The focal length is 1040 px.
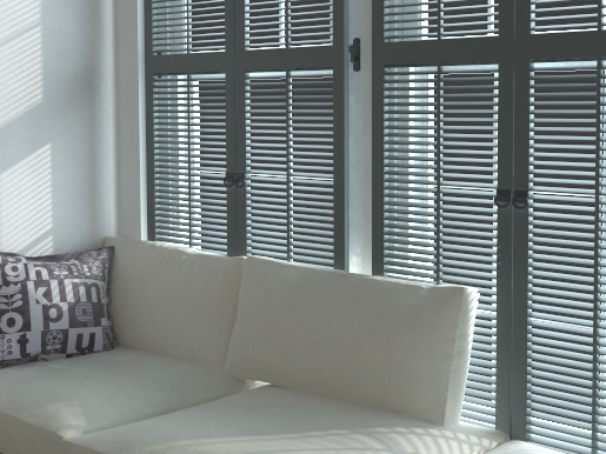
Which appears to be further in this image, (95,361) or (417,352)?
(95,361)

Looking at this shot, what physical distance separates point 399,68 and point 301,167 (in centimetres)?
41

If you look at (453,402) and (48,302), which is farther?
(48,302)

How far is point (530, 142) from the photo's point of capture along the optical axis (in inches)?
96.9

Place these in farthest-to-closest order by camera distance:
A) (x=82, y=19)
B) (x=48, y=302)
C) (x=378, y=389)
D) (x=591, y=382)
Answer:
1. (x=82, y=19)
2. (x=48, y=302)
3. (x=378, y=389)
4. (x=591, y=382)

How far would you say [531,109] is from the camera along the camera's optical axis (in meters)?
2.46

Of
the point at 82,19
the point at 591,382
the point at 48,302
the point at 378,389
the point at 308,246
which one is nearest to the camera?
the point at 591,382

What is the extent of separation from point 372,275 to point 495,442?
55 cm

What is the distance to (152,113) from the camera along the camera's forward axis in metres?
3.39

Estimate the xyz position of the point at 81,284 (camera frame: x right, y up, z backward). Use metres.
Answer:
(-0.70, -0.18, -3.27)

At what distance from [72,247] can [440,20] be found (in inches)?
60.0

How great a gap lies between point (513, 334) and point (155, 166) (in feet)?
4.56

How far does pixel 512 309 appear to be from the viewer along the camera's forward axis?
2539 mm

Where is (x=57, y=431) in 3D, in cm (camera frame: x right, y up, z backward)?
(-61, -50, -259)

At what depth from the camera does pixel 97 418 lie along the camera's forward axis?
8.75ft

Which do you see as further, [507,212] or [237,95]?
[237,95]

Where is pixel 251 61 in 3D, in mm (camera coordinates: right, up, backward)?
(-153, 489, -3061)

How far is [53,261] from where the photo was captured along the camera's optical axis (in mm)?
3322

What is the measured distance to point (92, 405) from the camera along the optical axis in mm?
2718

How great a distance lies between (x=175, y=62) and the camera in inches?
130

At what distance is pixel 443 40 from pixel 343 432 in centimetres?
99

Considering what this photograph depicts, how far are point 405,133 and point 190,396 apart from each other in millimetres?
930

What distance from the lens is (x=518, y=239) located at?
8.23ft
